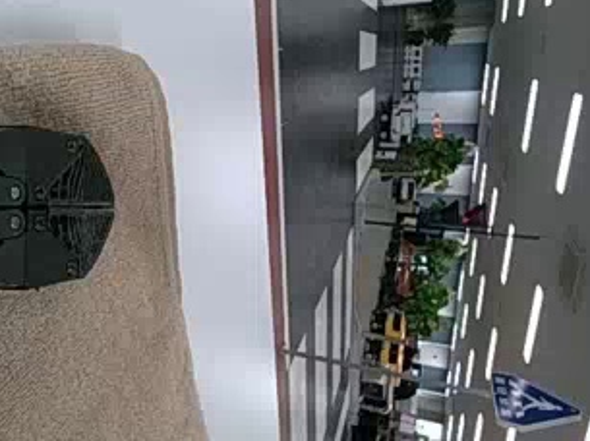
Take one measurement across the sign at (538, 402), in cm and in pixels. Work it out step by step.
Real size ~ 44.7 cm
Edges: (494, 402), (567, 402)
Size in the image = 567 - 494 = 73 px
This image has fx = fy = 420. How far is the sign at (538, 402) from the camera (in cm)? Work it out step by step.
Depth = focal length * real size / size in the image = 420 * 44.7 / 73 = 257.2 cm
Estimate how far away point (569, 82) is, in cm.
550.8
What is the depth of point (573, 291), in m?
4.72
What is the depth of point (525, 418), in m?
2.59
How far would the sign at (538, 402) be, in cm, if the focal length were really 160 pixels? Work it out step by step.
Depth = focal length * real size / size in the image = 160 * 44.7 / 73 = 98.0 cm
